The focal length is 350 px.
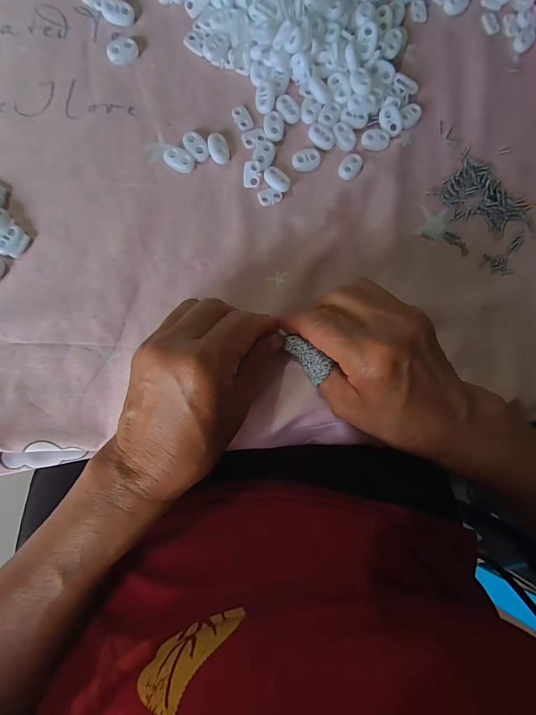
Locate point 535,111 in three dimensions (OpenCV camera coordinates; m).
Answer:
(0.232, -0.214, 0.300)

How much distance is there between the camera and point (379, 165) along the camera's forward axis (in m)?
0.276

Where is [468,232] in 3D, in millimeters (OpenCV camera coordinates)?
(165, -103, 284)

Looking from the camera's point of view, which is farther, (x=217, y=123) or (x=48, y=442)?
(x=217, y=123)

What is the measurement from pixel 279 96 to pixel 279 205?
0.275 feet

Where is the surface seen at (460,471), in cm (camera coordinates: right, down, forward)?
(11.7, 6.9, 20.8)

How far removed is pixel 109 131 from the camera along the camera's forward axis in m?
0.253

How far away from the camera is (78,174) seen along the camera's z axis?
248 millimetres

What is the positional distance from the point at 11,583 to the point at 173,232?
0.240 meters

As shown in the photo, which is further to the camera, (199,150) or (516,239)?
(516,239)

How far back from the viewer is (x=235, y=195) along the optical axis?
0.861ft

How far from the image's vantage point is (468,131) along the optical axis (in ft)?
0.943

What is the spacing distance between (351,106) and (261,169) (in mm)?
88

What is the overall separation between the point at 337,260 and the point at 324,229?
0.086 ft

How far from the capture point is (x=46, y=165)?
9.70 inches

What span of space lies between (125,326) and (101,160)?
0.123 meters

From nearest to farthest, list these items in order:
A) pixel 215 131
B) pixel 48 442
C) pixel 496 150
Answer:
pixel 48 442
pixel 215 131
pixel 496 150

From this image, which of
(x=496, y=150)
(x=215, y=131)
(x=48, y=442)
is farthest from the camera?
(x=496, y=150)

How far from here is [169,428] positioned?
18.6 cm

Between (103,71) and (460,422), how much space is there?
34.7cm

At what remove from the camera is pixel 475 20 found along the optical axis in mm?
292

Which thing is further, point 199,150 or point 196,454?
point 199,150

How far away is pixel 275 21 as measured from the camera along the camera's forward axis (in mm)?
252
